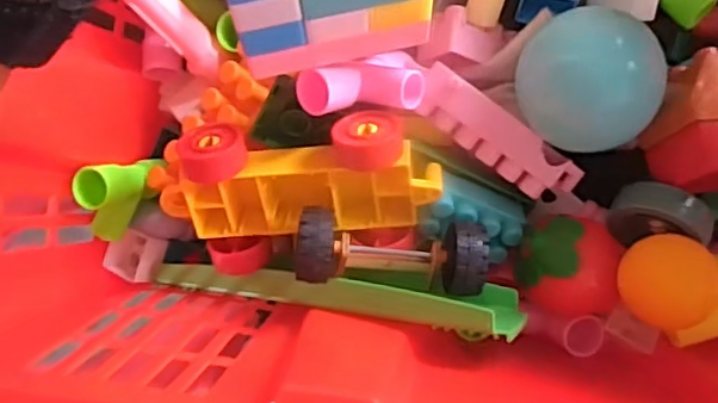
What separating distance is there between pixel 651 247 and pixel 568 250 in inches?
1.24

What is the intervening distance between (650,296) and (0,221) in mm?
258

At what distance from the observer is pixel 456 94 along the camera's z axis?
297 mm

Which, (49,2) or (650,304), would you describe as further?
(650,304)

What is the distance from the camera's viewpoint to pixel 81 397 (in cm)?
23.5

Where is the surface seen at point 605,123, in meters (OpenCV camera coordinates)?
(0.099, -0.031, 0.283)

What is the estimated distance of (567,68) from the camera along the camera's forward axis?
10.86 inches

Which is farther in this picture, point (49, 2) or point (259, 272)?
point (259, 272)

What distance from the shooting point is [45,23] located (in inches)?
6.23

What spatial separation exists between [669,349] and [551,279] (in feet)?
0.213

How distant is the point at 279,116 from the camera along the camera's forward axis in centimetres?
30.2

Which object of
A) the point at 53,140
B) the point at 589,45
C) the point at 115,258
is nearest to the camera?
the point at 589,45

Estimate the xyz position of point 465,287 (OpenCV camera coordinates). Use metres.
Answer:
(0.043, 0.034, 0.281)

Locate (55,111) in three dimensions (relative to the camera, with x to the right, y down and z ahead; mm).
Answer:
(-128, -38, 296)

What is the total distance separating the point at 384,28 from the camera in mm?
261

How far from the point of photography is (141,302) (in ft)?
1.049

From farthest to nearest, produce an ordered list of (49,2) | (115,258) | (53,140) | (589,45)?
(115,258), (53,140), (589,45), (49,2)

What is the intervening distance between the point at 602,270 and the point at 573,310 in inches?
0.81

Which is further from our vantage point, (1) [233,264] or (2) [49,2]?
(1) [233,264]

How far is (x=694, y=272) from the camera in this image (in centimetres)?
27.0

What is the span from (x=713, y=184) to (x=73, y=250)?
0.278 m

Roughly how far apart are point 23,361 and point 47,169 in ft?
0.298

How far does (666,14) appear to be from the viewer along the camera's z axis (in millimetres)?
320
